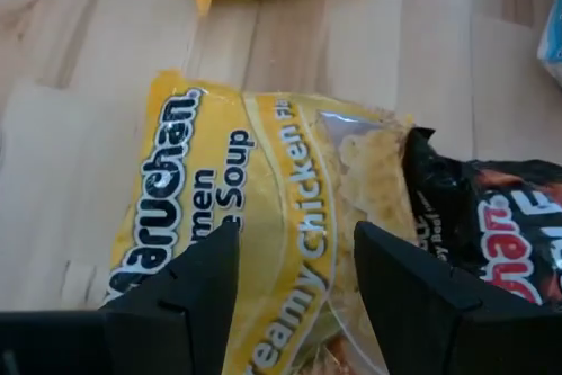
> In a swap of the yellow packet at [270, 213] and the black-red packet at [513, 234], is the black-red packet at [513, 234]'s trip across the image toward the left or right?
Left.
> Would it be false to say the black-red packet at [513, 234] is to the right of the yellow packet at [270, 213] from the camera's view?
No.
